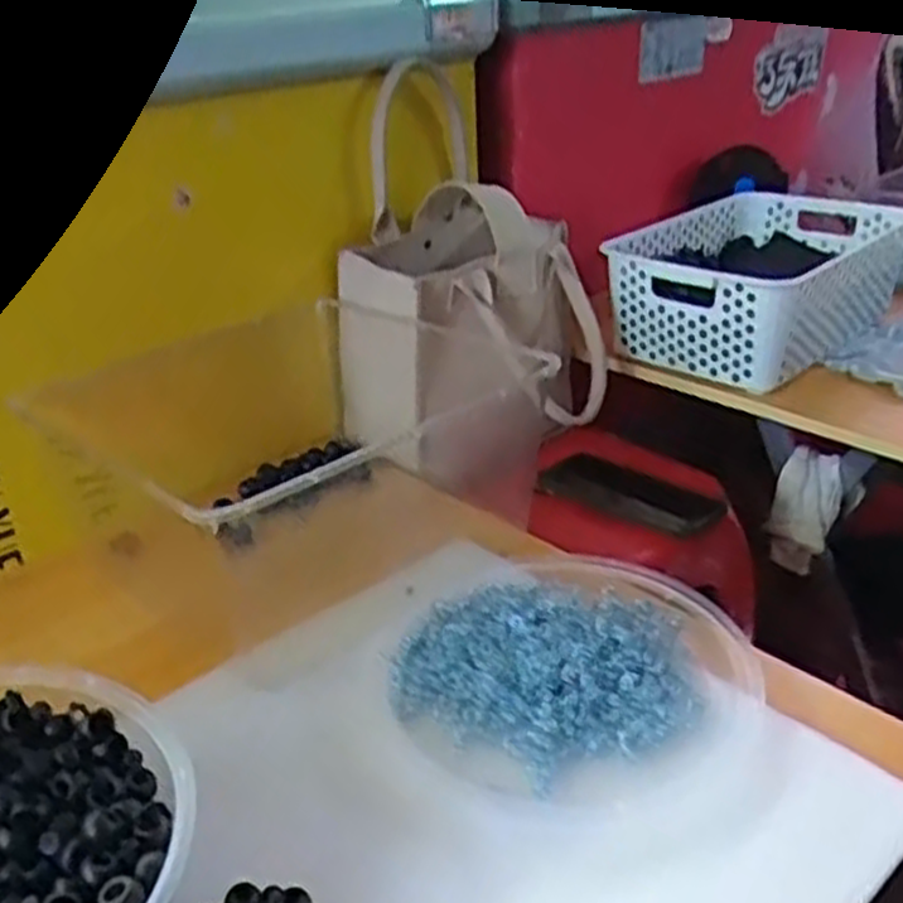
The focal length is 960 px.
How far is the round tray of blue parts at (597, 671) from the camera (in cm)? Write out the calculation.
Edges: (386, 688), (762, 688)
True size ≈ 24.4 cm
Size in the image = 762 − 386 = 376 px
Depth = focal length × true size / size in the image = 960 × 24.4 / 376 = 62.3 cm
